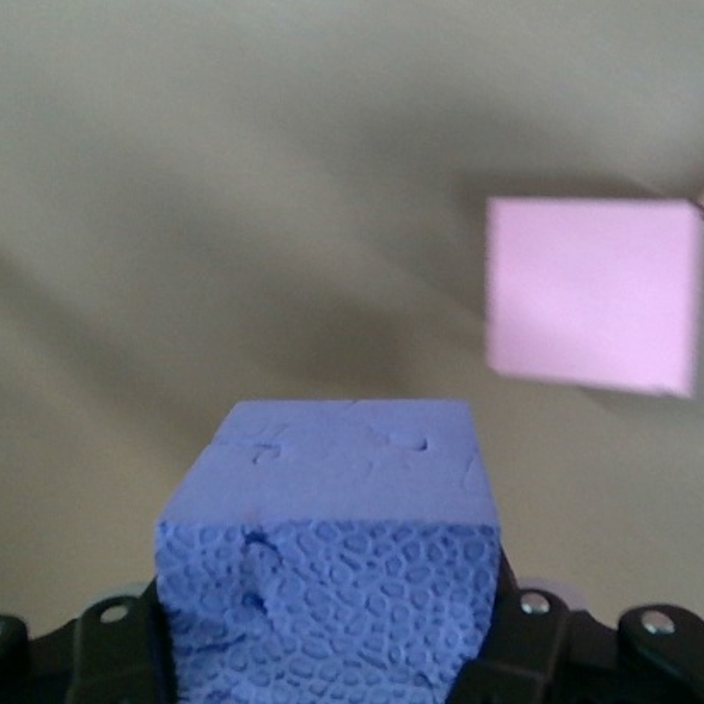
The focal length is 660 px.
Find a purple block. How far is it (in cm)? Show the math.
Pixel: (592, 278)
Opposite edges: (489, 294), (698, 299)
Size in the image = √((698 − 489)² + (299 − 294)²) = 209 px
Actual size ≈ 6.5 cm
Distance from the camera = focal length × actual size ÷ size in the image = 660 × 6.5 ÷ 209 = 20.5 cm
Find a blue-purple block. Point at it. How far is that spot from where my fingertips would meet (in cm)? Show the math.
Where the fingertips would meet: pixel (345, 537), depth ≈ 16.4 cm
Blue-purple block: pixel (326, 542), depth ≈ 11.4 cm
Ahead = object depth − fingertip depth = 11.4 − 16.4 = -5.0 cm
Right of the fingertips ≈ 0.0 cm
Down from the fingertips ≈ -1.7 cm
Straight-line distance = √(ahead² + right² + down²) = √((-5.0)² + 0.0² + (-1.7)²) = 5.3 cm
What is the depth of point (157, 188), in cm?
33.2
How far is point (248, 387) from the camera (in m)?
0.33
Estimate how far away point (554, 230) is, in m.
0.21
